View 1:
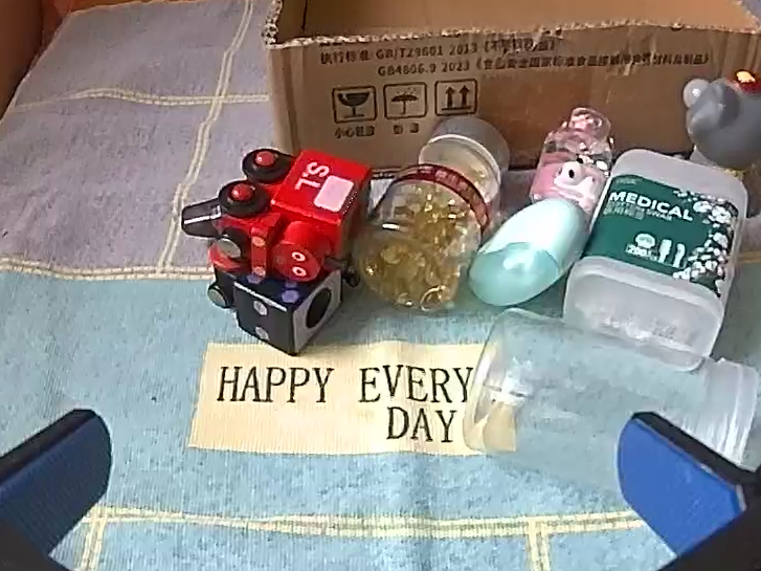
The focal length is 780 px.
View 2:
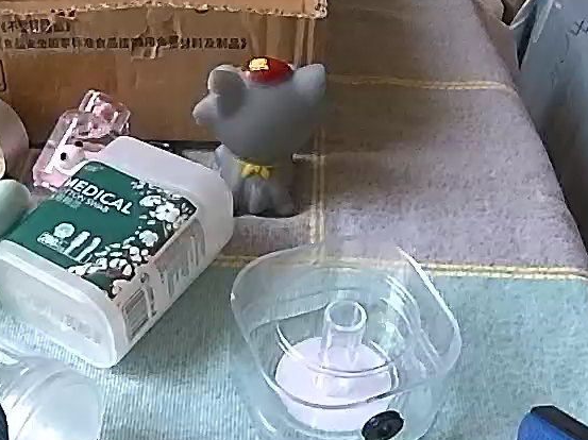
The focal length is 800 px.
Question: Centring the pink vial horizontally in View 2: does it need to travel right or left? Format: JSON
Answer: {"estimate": "right"}

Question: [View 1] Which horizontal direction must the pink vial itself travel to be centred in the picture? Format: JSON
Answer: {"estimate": "left"}

